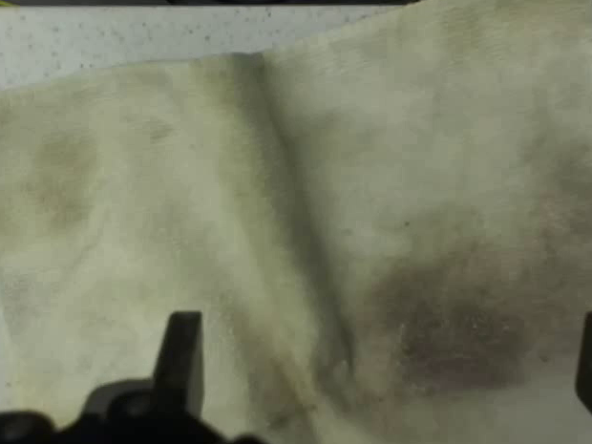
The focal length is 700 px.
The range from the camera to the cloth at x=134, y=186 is 11.2 in.
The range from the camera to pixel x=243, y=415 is 11.7 in.
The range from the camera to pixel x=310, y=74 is 11.1 in.
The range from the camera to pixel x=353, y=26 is 11.1 in.
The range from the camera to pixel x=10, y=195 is 11.1 in.
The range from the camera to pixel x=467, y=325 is 11.7 in.
